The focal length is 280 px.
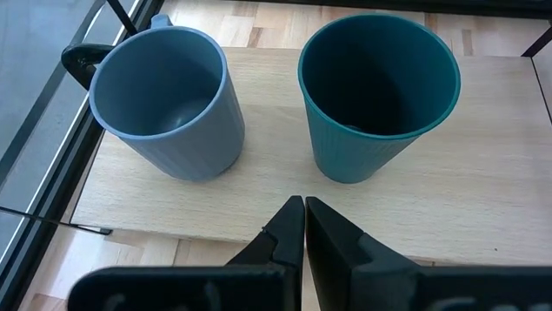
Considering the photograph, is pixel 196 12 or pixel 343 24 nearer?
pixel 343 24

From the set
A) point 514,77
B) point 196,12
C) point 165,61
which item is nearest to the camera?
point 165,61

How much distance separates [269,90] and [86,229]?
0.742 feet

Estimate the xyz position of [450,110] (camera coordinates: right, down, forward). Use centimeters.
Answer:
(8.4, -2.2, 13.3)

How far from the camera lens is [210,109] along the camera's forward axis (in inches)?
6.46

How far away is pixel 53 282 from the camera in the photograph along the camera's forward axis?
0.258m

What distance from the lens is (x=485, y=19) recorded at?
1.162 ft

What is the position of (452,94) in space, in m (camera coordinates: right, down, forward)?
(0.088, -0.030, 0.139)

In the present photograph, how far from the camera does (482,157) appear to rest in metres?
0.235

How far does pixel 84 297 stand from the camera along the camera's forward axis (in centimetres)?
3.6

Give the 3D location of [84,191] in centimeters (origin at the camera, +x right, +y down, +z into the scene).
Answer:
(-16.9, 3.2, 24.8)

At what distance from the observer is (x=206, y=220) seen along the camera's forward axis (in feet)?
0.752

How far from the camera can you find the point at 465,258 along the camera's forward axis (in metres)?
0.205

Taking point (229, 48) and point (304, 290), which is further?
point (229, 48)

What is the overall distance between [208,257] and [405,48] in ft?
0.753

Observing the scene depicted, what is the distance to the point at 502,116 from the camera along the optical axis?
0.249m

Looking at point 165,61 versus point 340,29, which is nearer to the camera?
point 340,29

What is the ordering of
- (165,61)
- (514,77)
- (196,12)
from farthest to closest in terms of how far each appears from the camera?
(196,12) → (514,77) → (165,61)

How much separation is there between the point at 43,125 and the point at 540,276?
5.916 ft

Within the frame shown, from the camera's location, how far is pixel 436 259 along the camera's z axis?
20.7 centimetres

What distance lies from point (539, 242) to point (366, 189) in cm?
12.9

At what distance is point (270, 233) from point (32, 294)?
1.005ft

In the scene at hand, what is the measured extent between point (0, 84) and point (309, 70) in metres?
2.048
